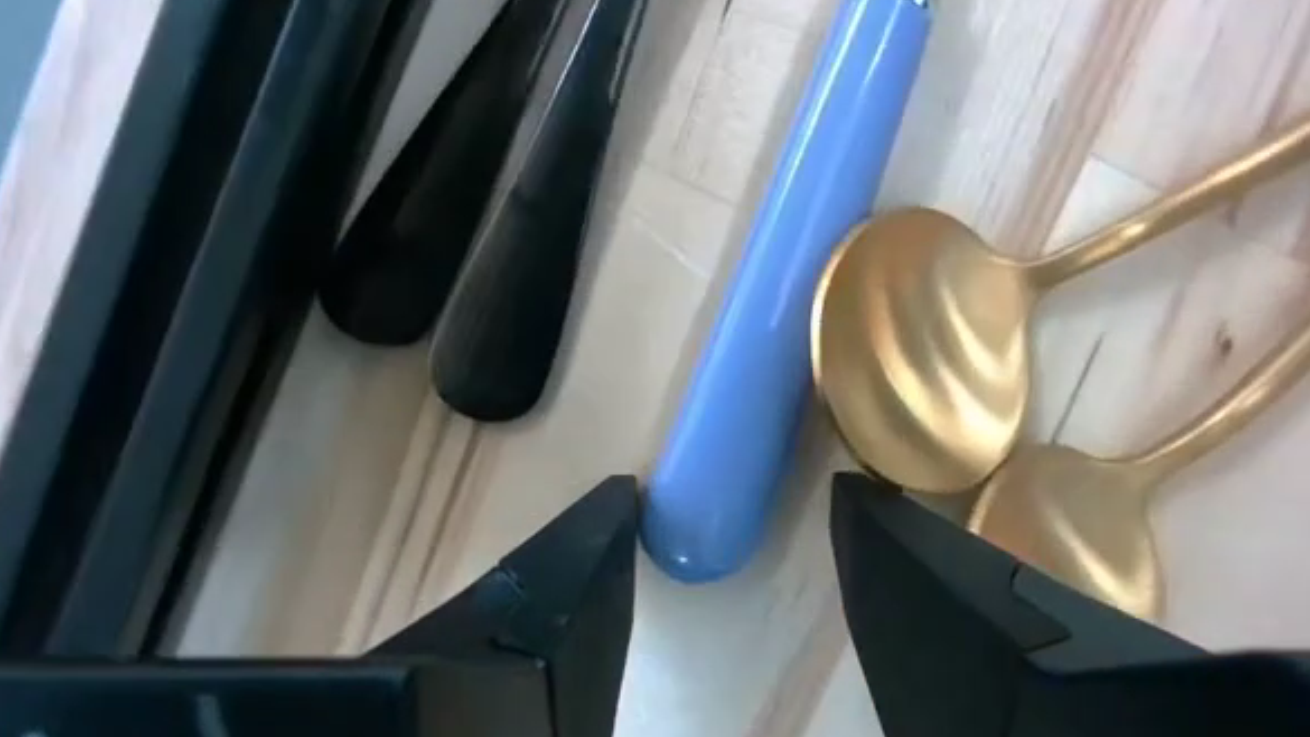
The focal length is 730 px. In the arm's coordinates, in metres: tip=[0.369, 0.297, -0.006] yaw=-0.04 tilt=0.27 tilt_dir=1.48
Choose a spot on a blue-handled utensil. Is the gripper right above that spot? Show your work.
Blue-handled utensil: at (782, 285)
Spot straight below the gripper: (741, 508)
Error right in the image ≈ 0.005 m
Error up in the image ≈ 0.032 m
Image right, in the arm's axes = (cos(yaw), sin(yaw)) = (cos(-0.04), sin(-0.04)) = (0.999, -0.040)
Image up, in the arm's axes = (-sin(yaw), cos(yaw)) = (0.040, 0.999)
Move = error right * image right + error up * image up = 0.005 * (0.999, -0.040) + 0.032 * (0.040, 0.999) = (0.006, 0.032) m
New position = tip + move = (0.369, 0.297) + (0.006, 0.032) = (0.375, 0.329) m
Distance to move = sqrt(0.006^2 + 0.032^2) = 0.033 m
Lined up (within 0.02 m)? 0.033 >= 0.02, so no
